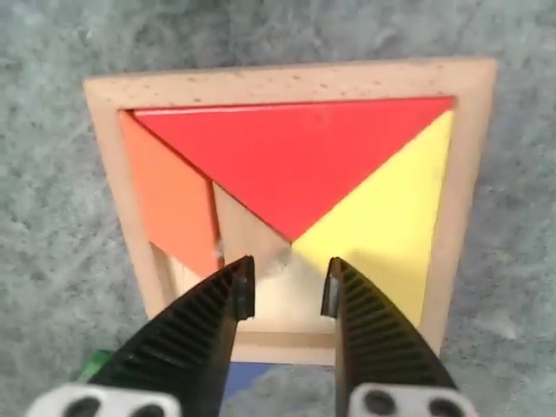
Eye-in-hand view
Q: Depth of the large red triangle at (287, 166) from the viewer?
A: 12.9 cm, roughly.
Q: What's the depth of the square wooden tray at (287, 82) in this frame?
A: I'd say 11.8 cm.
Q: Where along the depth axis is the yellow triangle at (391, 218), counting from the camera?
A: That's 13.8 cm.
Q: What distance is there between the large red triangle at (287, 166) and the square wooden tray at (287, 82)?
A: Around 2.6 cm.
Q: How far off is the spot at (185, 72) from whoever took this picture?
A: It's roughly 11.9 cm from the lens.
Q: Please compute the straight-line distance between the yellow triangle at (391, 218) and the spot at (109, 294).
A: Roughly 12.5 cm in a straight line.
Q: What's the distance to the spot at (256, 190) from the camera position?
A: 13.4 cm.
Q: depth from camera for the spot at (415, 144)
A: Around 12.4 cm.
